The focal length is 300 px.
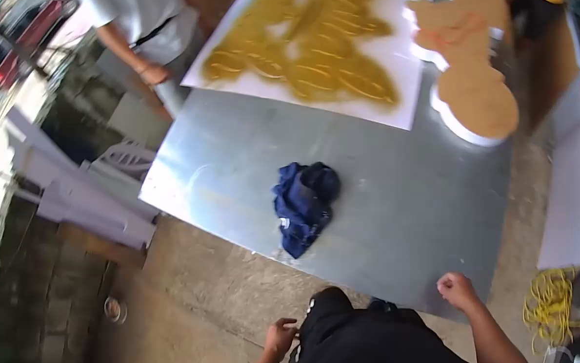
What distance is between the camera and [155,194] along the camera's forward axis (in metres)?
1.007

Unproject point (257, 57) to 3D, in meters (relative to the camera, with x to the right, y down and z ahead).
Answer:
(-0.135, -0.498, 1.131)

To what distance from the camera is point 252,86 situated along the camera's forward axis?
3.568 ft

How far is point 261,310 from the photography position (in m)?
1.532

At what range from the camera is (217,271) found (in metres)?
1.661

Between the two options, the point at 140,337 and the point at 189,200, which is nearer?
the point at 189,200

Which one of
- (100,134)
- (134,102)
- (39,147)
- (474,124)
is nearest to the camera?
(474,124)

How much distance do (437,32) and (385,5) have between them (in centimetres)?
32.9

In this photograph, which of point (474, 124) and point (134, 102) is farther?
point (134, 102)

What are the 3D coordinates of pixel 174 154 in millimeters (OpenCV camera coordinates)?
(-437, -101, 1076)

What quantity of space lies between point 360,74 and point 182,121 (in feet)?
2.303

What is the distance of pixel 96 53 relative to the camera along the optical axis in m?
1.282

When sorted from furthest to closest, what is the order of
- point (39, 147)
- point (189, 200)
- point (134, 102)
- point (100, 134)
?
point (134, 102)
point (100, 134)
point (39, 147)
point (189, 200)

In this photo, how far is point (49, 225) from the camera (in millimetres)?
1242

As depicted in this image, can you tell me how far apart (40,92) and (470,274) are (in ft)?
6.691

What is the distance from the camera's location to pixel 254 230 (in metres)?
0.906

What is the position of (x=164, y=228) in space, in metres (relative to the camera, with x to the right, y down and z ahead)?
(-0.830, 0.310, 1.850)

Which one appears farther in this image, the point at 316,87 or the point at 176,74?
the point at 176,74

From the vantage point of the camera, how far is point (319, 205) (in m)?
0.822

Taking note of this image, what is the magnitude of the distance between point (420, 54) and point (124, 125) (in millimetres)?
1578

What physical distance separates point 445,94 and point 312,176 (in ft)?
1.633

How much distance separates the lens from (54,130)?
44.80 inches

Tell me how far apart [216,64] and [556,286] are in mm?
2240
